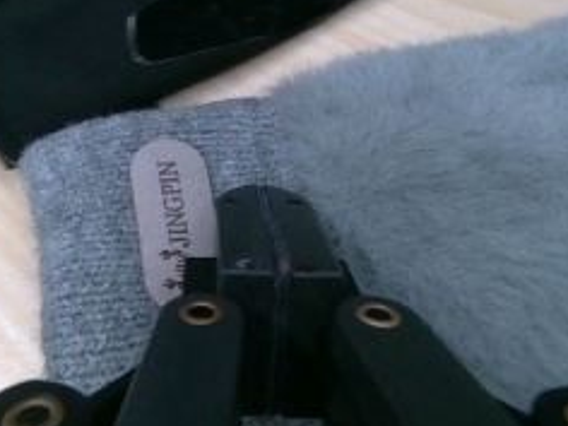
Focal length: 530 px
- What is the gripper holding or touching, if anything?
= Possibly the grey fuzzy item; it's unclear
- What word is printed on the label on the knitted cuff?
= JINGPIN
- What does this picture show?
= A black gripper is over a fuzzy grey item with a knitted cuff and a label, lying on a light wooden surface beside a black object.
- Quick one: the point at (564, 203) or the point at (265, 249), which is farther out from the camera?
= point at (564, 203)
